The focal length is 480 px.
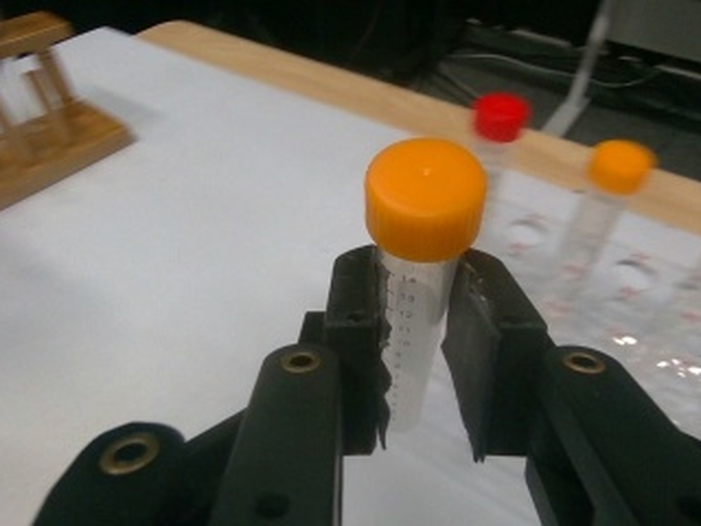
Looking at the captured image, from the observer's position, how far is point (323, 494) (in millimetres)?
47

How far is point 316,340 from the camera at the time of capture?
82mm

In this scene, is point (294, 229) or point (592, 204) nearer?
point (592, 204)

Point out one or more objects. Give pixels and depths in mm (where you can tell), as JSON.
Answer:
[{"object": "orange-capped tube", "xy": [423, 288], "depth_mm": 81}, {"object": "clear tube rack", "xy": [673, 362]}]

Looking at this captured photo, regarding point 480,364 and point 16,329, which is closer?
point 480,364

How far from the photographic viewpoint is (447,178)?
6.6 cm

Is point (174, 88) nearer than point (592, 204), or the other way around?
point (592, 204)

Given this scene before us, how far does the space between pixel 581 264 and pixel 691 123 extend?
173.1cm

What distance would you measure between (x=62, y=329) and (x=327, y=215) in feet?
0.56

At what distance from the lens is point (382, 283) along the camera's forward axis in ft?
0.28

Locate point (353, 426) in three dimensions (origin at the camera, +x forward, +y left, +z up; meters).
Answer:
(0.079, -0.001, -0.027)

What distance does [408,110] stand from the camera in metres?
0.46

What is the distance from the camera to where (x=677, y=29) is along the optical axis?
1.30 metres

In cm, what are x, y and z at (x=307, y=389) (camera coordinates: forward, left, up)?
(6.4, 0.6, -1.7)

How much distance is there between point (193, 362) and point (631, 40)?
1.63m

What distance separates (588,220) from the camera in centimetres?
18.7

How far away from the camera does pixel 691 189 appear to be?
37.5cm

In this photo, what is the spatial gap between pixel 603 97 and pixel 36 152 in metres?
1.78
